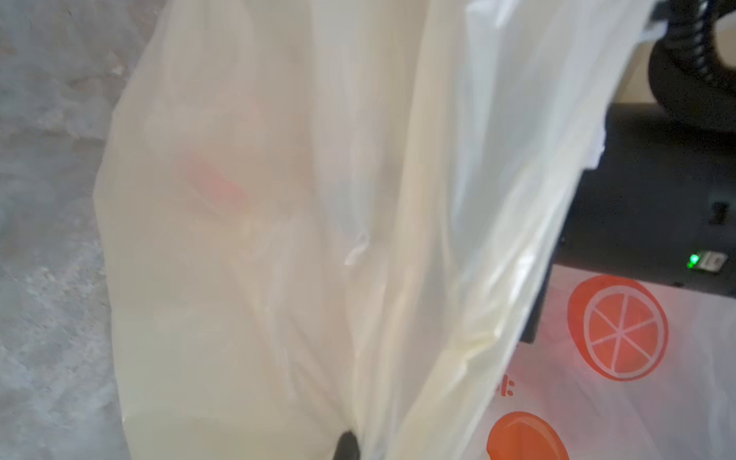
1. For this image, determine the depth of the spot at <100, 45>.
A) 219 mm B) 359 mm
A
2. For this image, determine the depth of the spot at <109, 239>.
A) 201 mm B) 396 mm
A
3. For this image, determine the depth of the spot at <7, 357>.
A) 478 mm B) 294 mm C) 181 mm D) 778 mm
C
4. For this image, determine the depth of the spot at <636, 268>.
A) 527 mm B) 247 mm C) 116 mm D) 54 mm
C
5. For this image, determine the depth of the spot at <635, 170>.
A) 100 mm B) 47 mm C) 32 mm D) 69 mm
A
6. For this image, determine the depth of the spot at <347, 456>.
A) 71 mm B) 131 mm
A
